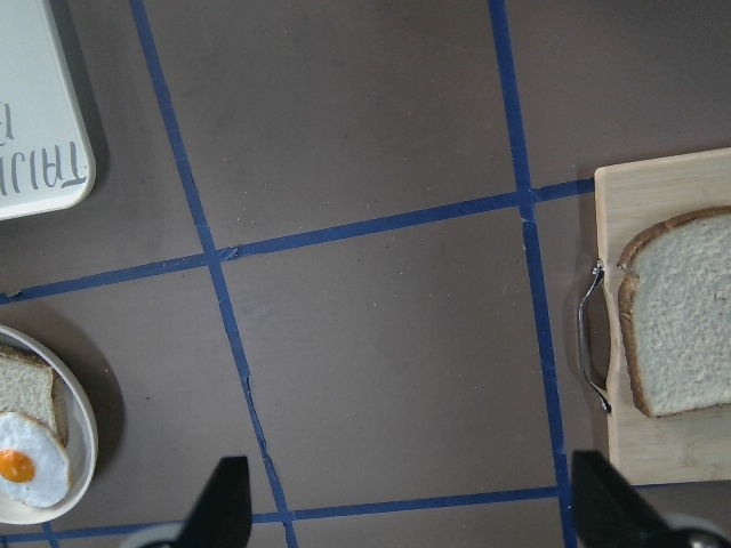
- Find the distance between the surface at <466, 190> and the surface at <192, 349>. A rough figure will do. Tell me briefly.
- Somewhere around 25 centimeters.
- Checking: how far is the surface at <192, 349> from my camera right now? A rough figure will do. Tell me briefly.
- Roughly 43 centimeters.
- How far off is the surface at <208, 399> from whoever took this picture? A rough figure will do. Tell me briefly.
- Estimated at 44 centimeters.
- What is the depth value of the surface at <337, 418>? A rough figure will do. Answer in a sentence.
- I'd say 43 centimeters.
